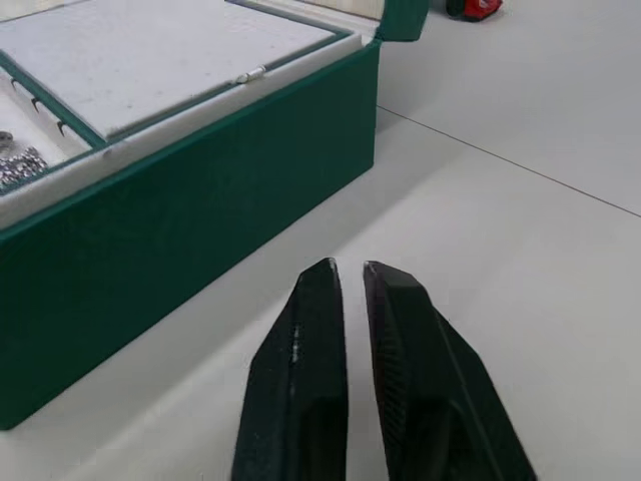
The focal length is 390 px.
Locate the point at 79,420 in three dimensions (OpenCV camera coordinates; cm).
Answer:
(-7.3, 5.5, 11.6)

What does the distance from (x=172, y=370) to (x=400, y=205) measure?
109 mm

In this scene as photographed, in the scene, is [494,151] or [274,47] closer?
[274,47]

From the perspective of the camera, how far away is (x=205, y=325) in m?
0.14

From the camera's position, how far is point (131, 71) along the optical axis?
13.2cm

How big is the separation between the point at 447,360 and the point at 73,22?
20.5cm

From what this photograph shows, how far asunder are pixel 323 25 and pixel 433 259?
0.10 meters

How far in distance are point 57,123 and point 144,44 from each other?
0.05m

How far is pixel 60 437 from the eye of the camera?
0.11 meters

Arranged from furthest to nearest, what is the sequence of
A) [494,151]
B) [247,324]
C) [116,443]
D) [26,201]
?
[494,151]
[247,324]
[116,443]
[26,201]

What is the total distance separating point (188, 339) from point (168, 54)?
10.1 cm

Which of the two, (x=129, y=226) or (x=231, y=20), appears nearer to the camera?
(x=129, y=226)

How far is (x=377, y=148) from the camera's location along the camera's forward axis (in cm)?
19.7

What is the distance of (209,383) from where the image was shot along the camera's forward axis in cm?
12.2

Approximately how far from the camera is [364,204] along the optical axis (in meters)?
0.17

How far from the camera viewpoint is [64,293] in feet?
0.35

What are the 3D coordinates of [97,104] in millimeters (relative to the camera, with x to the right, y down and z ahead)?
(-68, -40, 117)

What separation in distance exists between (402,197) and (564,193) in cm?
6.9

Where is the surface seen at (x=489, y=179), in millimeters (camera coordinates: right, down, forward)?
(76, -26, 176)

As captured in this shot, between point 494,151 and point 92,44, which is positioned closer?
point 92,44

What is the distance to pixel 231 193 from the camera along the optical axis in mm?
132

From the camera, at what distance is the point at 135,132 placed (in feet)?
0.34

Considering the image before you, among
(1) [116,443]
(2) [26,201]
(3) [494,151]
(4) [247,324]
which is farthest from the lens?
(3) [494,151]
